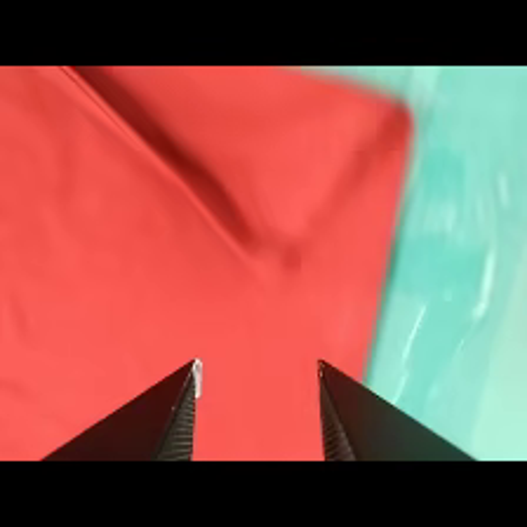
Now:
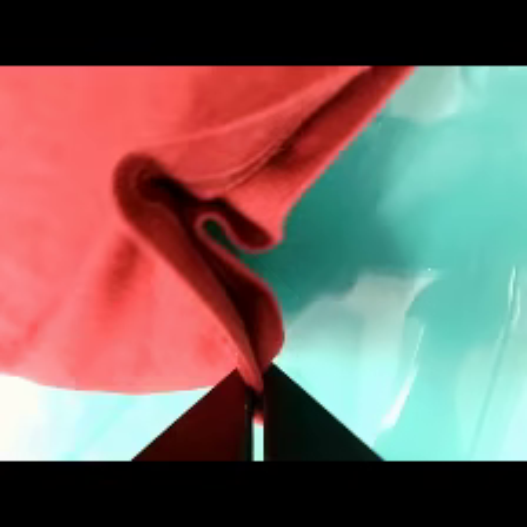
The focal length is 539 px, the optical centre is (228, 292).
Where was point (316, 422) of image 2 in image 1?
on the gripper
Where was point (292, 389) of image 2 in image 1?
on the gripper
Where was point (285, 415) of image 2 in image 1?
on the gripper
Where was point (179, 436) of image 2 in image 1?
on the gripper
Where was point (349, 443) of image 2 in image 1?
on the gripper
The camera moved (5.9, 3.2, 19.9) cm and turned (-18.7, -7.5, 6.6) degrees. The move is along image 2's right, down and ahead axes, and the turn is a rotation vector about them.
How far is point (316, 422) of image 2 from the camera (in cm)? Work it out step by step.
In image 1: it moves with the camera, so can't triangulate
Depth ≈ 14.4 cm
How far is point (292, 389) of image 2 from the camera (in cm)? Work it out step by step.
In image 1: it moves with the camera, so can't triangulate
Depth ≈ 16.7 cm
